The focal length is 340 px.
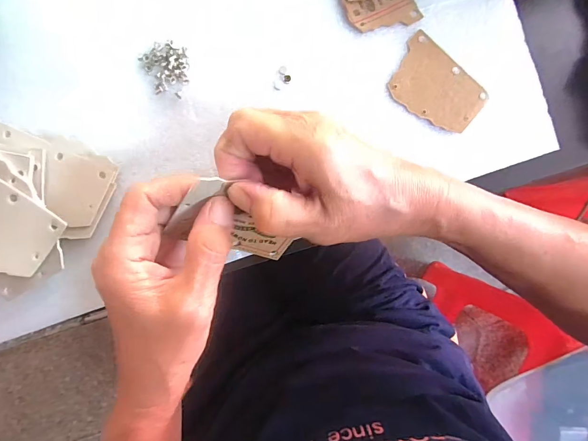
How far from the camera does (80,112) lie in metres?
0.246

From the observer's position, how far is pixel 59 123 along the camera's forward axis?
0.795ft

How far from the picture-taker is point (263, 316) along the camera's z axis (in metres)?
0.437

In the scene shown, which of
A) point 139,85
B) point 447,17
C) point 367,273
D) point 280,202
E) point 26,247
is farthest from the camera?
point 367,273

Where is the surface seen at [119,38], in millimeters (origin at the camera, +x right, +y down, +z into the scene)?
(-126, -130, 243)

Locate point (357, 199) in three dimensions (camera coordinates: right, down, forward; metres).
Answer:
(0.033, -0.011, 0.182)

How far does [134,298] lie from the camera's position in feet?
0.589

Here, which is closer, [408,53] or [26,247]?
[26,247]

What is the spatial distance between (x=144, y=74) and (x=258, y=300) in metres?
0.291

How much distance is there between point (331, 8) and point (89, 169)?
21.7 centimetres

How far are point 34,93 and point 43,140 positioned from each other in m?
0.037

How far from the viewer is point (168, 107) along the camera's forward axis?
0.821 ft

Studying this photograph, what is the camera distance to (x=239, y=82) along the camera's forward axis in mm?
258

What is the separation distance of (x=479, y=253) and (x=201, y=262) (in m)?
0.173

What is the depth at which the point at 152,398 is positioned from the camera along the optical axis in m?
0.196

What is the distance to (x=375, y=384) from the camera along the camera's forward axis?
0.306 m

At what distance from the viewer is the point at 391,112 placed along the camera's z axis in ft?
0.880

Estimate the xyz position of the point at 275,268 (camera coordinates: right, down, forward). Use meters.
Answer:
(-0.024, 0.062, 0.442)

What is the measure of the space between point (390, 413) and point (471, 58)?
296mm

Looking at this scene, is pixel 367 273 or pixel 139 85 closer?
pixel 139 85

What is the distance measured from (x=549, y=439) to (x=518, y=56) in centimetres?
61.2

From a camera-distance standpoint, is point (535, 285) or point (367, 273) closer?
point (535, 285)

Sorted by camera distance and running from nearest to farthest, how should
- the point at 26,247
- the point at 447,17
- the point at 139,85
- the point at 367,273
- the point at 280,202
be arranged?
the point at 280,202 < the point at 26,247 < the point at 139,85 < the point at 447,17 < the point at 367,273
